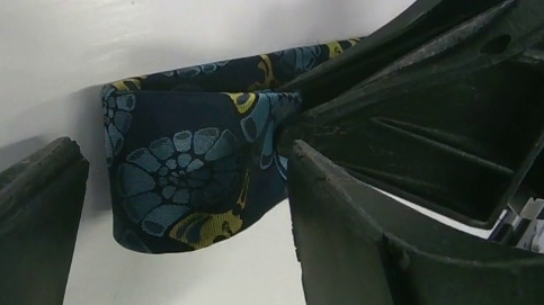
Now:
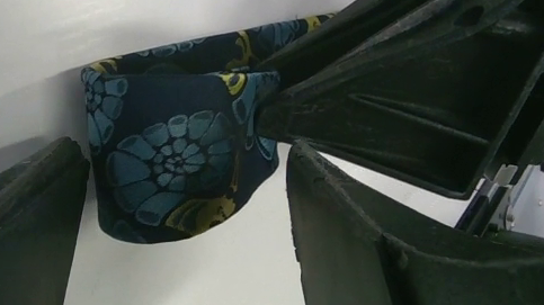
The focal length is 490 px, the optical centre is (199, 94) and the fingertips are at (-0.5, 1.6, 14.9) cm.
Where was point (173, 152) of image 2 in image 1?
[177, 166]
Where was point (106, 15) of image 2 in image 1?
[134, 38]
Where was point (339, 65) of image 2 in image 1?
[362, 89]
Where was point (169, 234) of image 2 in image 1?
[173, 246]
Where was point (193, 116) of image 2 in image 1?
[198, 132]
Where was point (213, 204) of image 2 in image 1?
[218, 218]
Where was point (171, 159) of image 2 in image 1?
[176, 172]
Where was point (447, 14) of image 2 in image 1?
[473, 41]
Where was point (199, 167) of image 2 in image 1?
[204, 181]
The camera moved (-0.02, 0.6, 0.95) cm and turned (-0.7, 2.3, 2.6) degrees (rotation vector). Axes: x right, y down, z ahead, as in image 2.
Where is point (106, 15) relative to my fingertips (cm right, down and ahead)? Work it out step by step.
Same point in image 1: (134, 38)
Lens distortion: small
With the camera's turn undone = (134, 38) rotated by (0.7, -2.3, -2.6) degrees = (111, 35)
Parallax in y = 35 - 15 = 20 px
Pixels from centre = 35 - 94 = -59 px
Depth = (focal length * move down - pixels from centre * move ahead) / parallax = (490 * 0.6 - (-59) * 0.95) / 20 = (294 - (-56.05)) / 20 = 350.05 / 20 = 17.5 cm
Right of the camera = (x - centre x) * depth / focal length = (106 - 199) * 17.5 / 490 = -3.3 cm
Down from the camera = (y - centre y) * depth / focal length = (15 - 94) * 17.5 / 490 = -2.8 cm
Offset = (right, down, depth) - fingertips = (-3.3, -2.8, 17.5) - (-0.5, 1.6, 14.9) = (-2.8, -4.4, 2.6) cm
Between the fingers? no
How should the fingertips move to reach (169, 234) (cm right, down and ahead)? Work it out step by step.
Same point in image 1: (173, 246)
Lens distortion: small
With the camera's turn undone = (173, 246) rotated by (0.7, -2.3, -2.6) degrees = (160, 241)
Parallax in x = 160 - 169 = -9 px, too small to triangulate
Depth by eye ~ 14.8 cm
Right of the camera = (x - centre x) * depth / focal length = (169 - 199) * 14.8 / 490 = -0.9 cm
Down from the camera = (y - centre y) * depth / focal length = (234 - 94) * 14.8 / 490 = 4.2 cm
Offset = (right, down, depth) - fingertips = (-0.9, 4.2, 14.8) - (-0.5, 1.6, 14.9) = (-0.4, 2.6, -0.1) cm
Between the fingers? maybe
